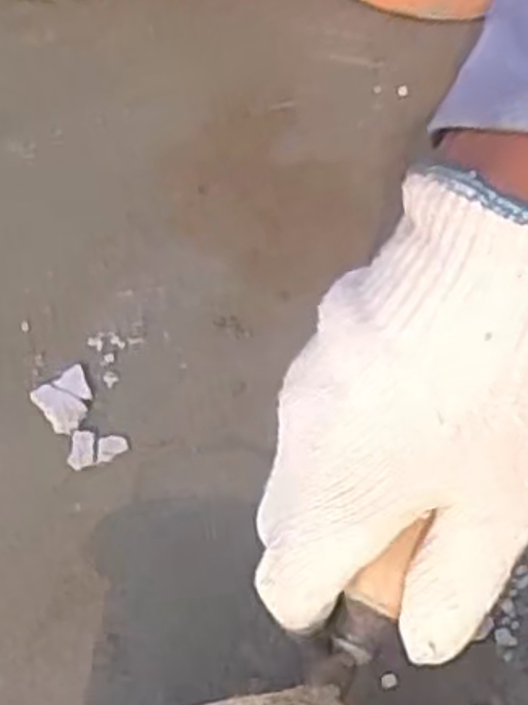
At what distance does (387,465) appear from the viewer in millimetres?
310

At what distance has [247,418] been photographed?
0.60 metres

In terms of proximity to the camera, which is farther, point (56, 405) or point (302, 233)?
point (302, 233)

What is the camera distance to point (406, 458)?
12.18 inches

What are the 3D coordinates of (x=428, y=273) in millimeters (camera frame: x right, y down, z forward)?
(50, -24, 312)

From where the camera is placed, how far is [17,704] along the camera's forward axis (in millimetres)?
514

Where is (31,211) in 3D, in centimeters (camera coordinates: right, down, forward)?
(-15.4, -9.3, 67.3)

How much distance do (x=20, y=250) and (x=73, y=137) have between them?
9.7 centimetres

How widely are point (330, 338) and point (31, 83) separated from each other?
1.530ft

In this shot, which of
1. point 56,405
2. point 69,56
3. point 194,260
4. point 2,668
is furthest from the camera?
point 69,56

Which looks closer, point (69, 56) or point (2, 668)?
point (2, 668)

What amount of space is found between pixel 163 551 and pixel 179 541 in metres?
0.01

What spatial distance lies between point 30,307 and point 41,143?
130mm

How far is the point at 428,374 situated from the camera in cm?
30.4

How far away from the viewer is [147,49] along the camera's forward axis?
0.74 meters

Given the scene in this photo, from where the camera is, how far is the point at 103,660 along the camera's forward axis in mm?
527

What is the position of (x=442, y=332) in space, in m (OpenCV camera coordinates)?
(0.052, -0.006, 0.303)

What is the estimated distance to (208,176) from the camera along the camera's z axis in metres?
0.69

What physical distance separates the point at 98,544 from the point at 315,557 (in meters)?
0.26

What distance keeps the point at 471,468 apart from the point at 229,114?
0.46 metres

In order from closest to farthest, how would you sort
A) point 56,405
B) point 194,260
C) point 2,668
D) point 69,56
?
point 2,668
point 56,405
point 194,260
point 69,56

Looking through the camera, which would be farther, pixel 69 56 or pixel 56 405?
pixel 69 56

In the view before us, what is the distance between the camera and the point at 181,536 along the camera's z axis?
564 mm
